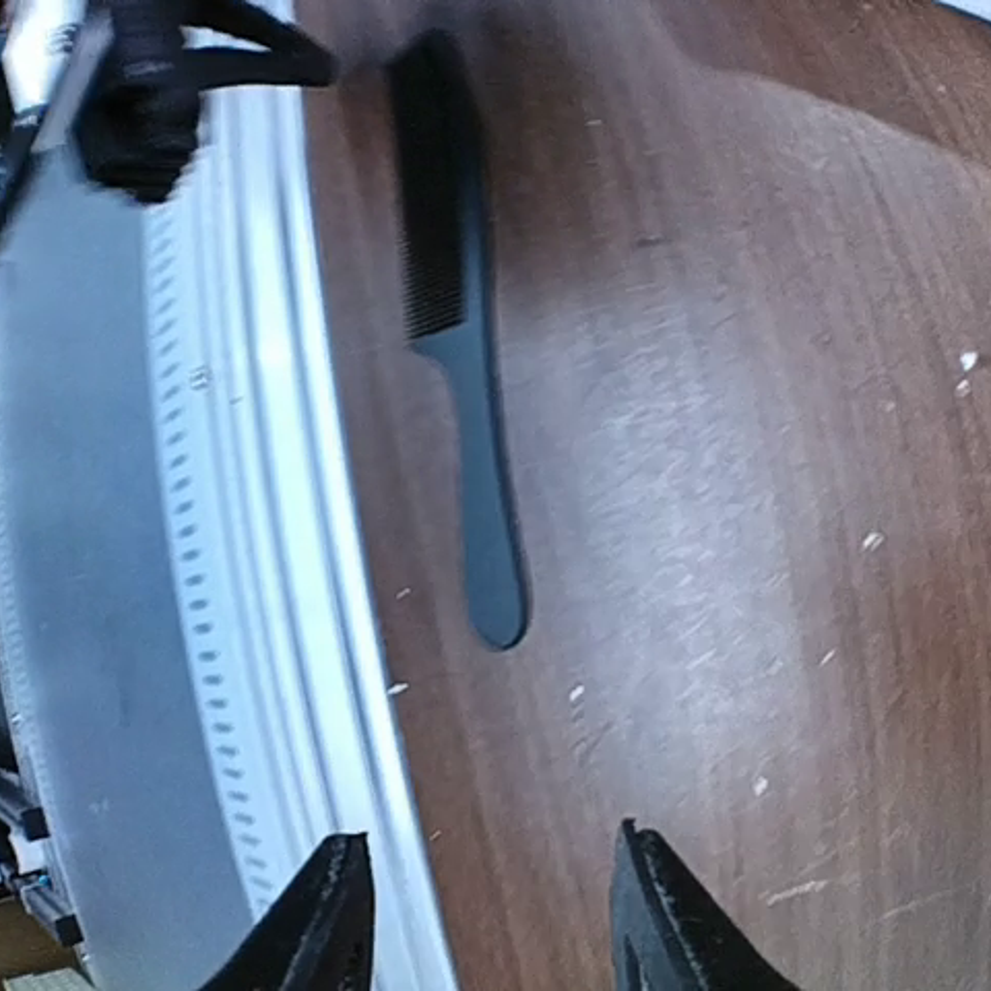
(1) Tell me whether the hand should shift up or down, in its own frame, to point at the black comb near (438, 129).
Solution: Up.
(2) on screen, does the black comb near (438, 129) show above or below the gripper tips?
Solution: Above.
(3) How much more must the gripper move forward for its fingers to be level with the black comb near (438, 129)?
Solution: 174 millimetres.
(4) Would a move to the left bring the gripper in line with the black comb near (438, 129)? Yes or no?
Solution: Yes.
